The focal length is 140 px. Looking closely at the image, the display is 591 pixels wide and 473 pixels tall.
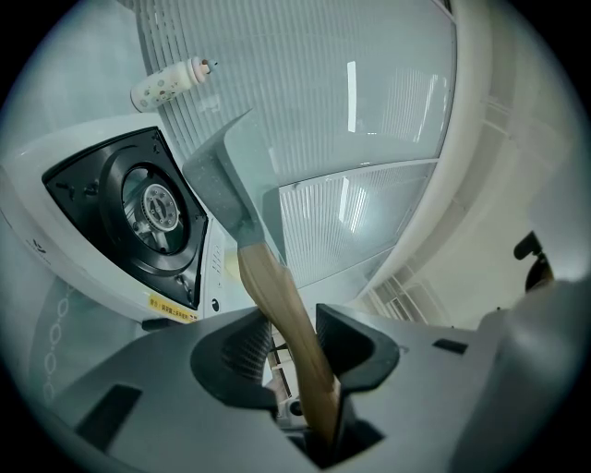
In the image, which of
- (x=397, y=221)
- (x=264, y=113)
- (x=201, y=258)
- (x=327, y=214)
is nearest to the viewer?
(x=201, y=258)

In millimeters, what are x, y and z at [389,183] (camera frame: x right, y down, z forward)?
(600, -348, 764)

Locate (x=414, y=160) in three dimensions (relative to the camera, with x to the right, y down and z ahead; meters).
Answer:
(0.772, -0.504, 0.677)

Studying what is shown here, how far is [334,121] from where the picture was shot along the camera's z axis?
1.419 ft

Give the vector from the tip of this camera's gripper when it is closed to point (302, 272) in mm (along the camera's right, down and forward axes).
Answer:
(50, 252, 1060)

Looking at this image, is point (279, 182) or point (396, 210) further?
point (396, 210)

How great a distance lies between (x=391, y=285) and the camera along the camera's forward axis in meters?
2.832

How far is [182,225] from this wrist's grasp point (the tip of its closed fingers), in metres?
0.233

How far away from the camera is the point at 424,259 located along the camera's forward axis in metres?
2.166

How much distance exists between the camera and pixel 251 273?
80 millimetres

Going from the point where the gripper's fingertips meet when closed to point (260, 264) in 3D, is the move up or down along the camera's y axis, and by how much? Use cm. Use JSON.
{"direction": "up", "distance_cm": 3.7}

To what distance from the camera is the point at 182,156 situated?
1.162 ft

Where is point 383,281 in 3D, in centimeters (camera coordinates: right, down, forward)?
(200.1, 99.9, 278.9)

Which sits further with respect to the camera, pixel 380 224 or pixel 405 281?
pixel 405 281

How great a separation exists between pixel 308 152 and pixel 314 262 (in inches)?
32.56

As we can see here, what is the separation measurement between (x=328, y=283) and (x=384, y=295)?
2.434 metres

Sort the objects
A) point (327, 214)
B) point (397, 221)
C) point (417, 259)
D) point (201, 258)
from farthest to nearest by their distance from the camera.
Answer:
point (417, 259) → point (397, 221) → point (327, 214) → point (201, 258)

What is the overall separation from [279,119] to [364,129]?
1.219 ft

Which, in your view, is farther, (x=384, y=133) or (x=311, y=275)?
(x=311, y=275)

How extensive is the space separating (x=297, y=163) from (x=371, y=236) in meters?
0.969

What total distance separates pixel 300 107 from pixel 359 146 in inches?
12.58

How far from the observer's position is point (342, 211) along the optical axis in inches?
31.35

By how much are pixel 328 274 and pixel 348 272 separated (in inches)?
12.39

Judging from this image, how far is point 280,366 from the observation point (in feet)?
7.192

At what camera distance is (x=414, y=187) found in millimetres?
894

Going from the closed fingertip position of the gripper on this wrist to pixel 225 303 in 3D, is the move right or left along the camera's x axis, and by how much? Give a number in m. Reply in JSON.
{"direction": "left", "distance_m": 0.147}

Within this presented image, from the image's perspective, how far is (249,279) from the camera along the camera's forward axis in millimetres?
80
